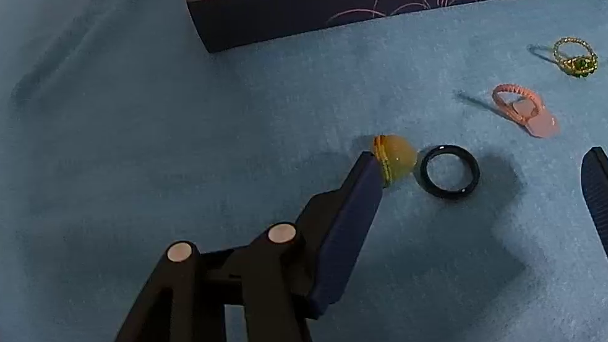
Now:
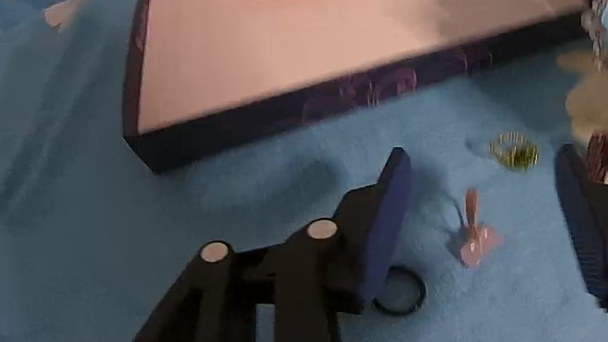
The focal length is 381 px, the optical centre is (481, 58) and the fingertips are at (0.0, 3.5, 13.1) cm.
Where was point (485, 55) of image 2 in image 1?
out of view
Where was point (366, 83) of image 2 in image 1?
out of view
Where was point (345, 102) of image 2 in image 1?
[416, 0]
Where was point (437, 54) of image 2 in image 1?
out of view
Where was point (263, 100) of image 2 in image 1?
out of view
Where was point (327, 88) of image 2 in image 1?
out of view
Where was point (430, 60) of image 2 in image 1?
out of view
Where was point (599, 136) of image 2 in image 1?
out of view
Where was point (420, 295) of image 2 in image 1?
[473, 181]
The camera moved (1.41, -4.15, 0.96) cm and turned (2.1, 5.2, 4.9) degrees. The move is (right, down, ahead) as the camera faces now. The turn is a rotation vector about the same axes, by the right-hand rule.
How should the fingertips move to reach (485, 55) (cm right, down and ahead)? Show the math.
Same point in image 1: out of view, so can't triangulate
Depth by eye ≈ 21.4 cm
Right of the camera = (x − centre x) × depth / focal length = (485 − 481) × 21.4 / 381 = 0.2 cm
Down from the camera = (y − centre y) × depth / focal length = (55 − 58) × 21.4 / 381 = -0.2 cm
From the fingertips = (right, down, depth) − fingertips = (0.2, -0.2, 21.4) − (0.0, 3.5, 13.1) = (0.2, -3.7, 8.3) cm
Between the fingers? no
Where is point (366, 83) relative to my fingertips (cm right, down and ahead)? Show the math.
Same point in image 1: out of view, so can't triangulate
Depth by eye ≈ 17.6 cm
Right of the camera ≈ -5.5 cm
Down from the camera ≈ 1.2 cm
From the fingertips = (right, down, depth) − fingertips = (-5.5, 1.2, 17.6) − (0.0, 3.5, 13.1) = (-5.5, -2.3, 4.5) cm
Between the fingers? no
